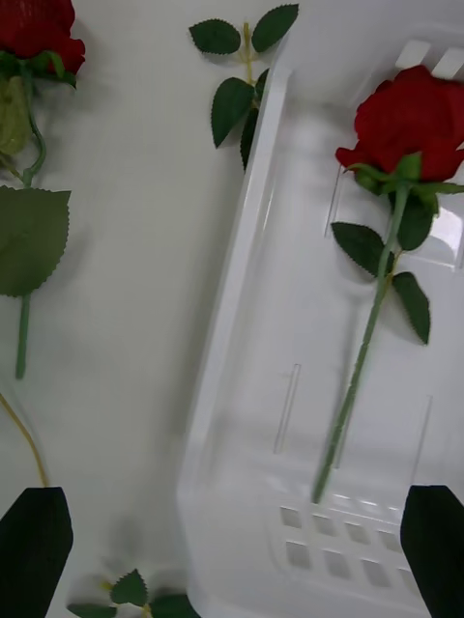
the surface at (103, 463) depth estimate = 12.2 in
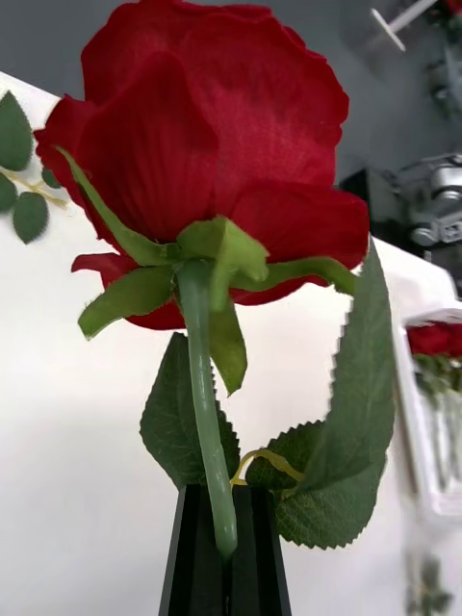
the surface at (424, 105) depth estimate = 154.0 in
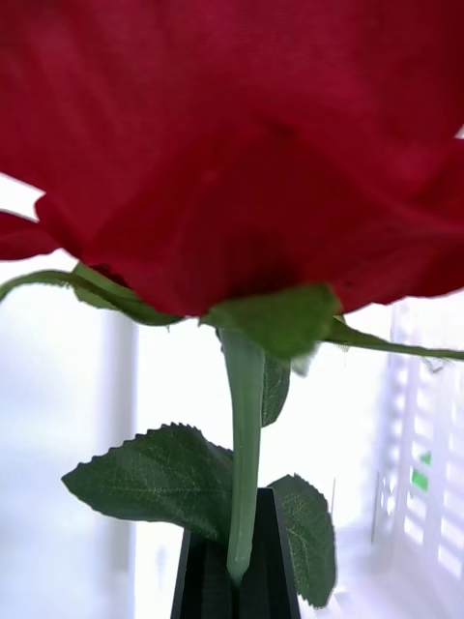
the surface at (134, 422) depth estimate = 12.4 in
